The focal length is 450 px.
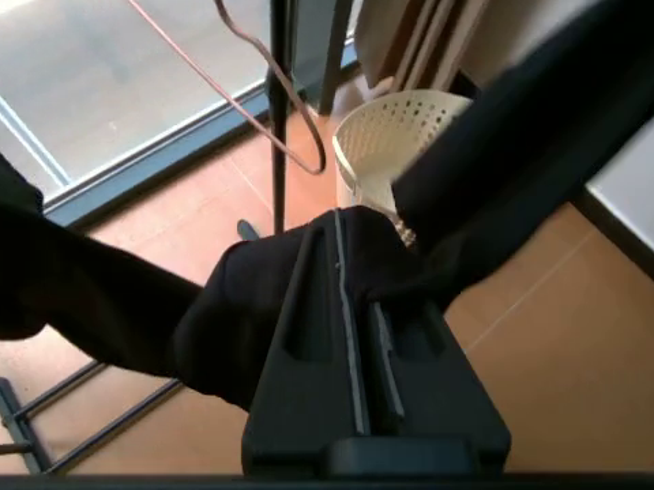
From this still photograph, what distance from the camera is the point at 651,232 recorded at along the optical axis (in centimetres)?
122.5

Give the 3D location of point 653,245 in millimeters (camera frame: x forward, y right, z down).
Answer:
(1245, 913, 2)

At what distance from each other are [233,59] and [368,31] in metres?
0.425

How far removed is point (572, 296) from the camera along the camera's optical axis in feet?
4.202

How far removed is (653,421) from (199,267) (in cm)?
127.5

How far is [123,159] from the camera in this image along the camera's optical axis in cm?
130.7

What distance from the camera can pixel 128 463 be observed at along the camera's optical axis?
1050mm

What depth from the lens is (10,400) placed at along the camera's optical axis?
3.531ft

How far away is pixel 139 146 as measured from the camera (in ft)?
4.388

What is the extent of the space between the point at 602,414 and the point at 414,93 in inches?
38.58

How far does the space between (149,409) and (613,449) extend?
3.863 ft

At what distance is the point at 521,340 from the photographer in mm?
1210

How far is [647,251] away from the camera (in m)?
1.260

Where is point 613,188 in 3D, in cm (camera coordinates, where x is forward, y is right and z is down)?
(124.4, 80.1, -15.8)

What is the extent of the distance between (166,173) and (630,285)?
1430 mm

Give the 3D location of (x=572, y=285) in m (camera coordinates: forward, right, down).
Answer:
(1.295, 0.715, 0.117)

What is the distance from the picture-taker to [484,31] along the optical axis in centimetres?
128.3

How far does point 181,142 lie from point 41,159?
389 mm
